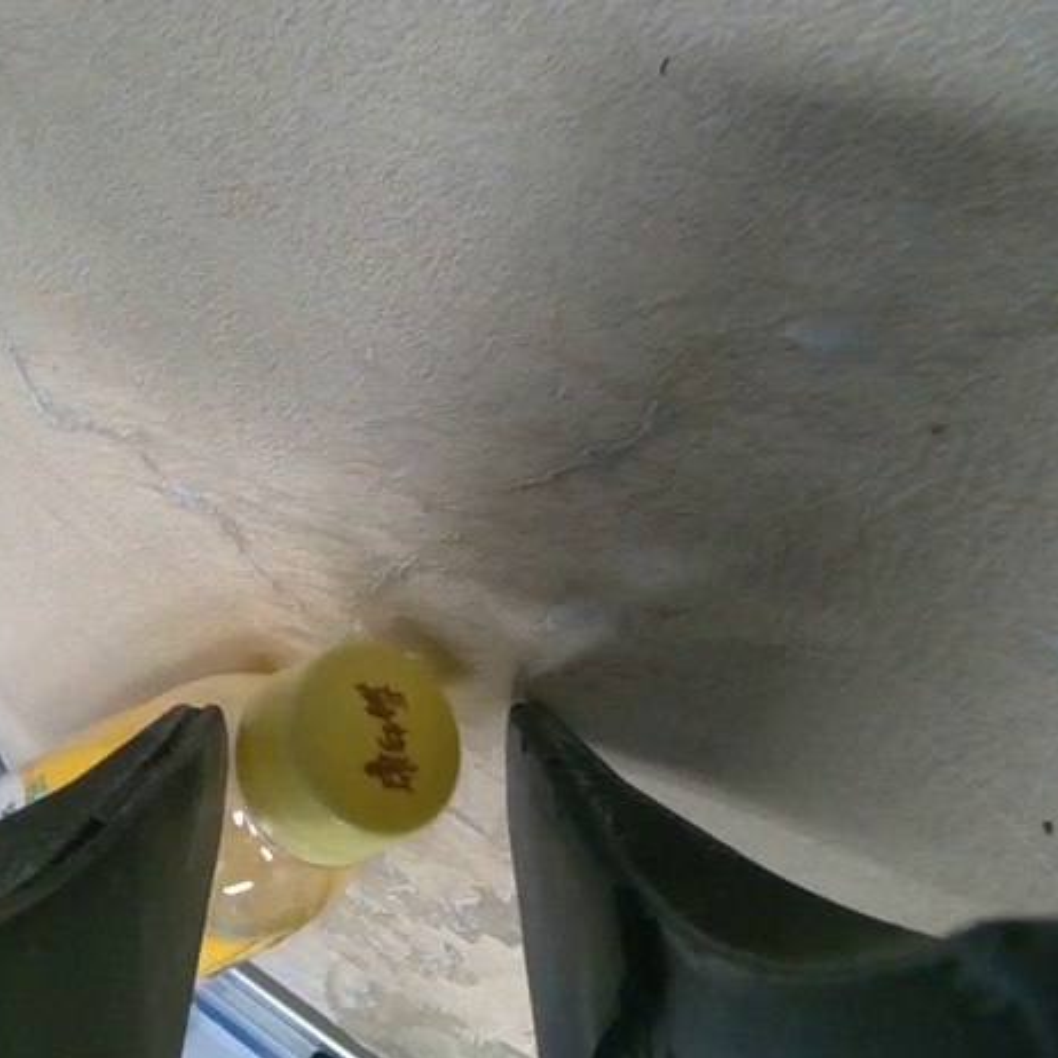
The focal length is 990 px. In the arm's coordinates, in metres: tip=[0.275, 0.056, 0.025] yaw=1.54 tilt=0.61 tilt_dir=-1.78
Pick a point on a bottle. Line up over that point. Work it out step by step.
Bottle: at (342, 738)
Spot straight below the gripper: (366, 719)
Error right in the picture ~ 0.005 m (measured parallel to the ground, though from here the point appears left of the landing spot)
Error up in the picture ~ 0.010 m
Picture right, in the arm's axes = (cos(yaw), sin(yaw)) = (cos(1.54), sin(1.54)) = (0.031, 1.000)
Picture up, in the arm's axes = (-sin(yaw), cos(yaw)) = (-1.000, 0.031)
Move = error right * picture right + error up * picture up = 0.005 * (0.031, 1.000) + 0.010 * (-1.000, 0.031) = (-0.010, 0.005) m
Goal = tip + move = (0.275, 0.056) + (-0.010, 0.005) = (0.265, 0.061) m
Length of the move = sqrt((-0.010)**2 + 0.005**2) = 0.011 m
Lined up before moving (within 0.02 m)? 0.011 < 0.02, so yes
